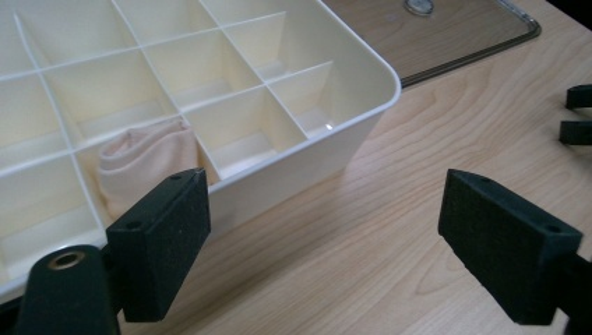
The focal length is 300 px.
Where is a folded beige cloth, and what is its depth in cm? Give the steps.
Pixel: (147, 158)
Edges: (100, 188), (190, 129)
Apparent size = √((190 − 100)² + (188 − 129)²) = 108 px
Real size ≈ 5.3 cm
Depth = focal length × real size / apparent size = 300 × 5.3 / 108 = 14.7 cm
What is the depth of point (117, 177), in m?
0.15
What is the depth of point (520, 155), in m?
0.28
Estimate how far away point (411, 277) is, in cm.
20.0
